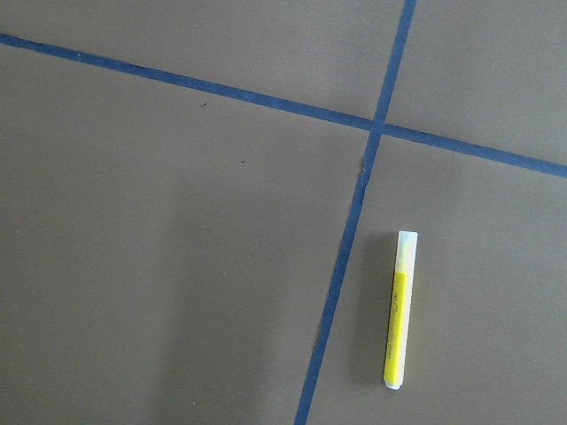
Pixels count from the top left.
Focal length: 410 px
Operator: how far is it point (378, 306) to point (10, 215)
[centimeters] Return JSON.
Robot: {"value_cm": 35.4}
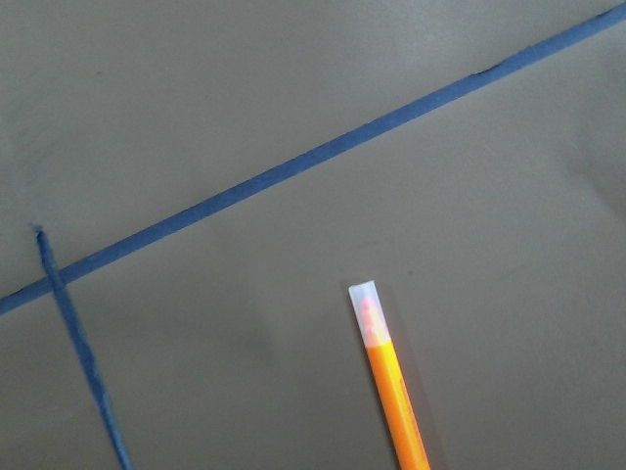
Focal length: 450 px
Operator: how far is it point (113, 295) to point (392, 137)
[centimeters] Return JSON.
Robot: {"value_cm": 20.2}
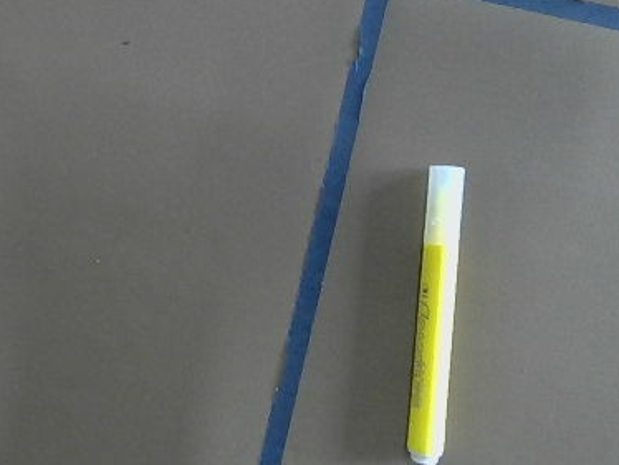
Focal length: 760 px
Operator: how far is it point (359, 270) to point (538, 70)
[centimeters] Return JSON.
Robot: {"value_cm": 12.5}
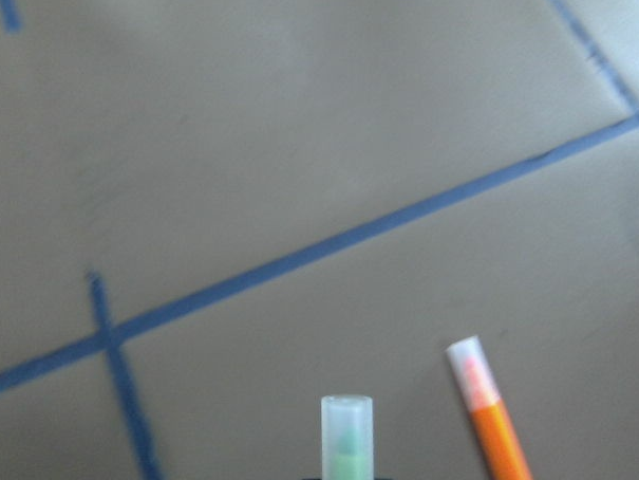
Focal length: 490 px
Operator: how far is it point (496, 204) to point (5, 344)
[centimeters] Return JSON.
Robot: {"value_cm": 30.0}
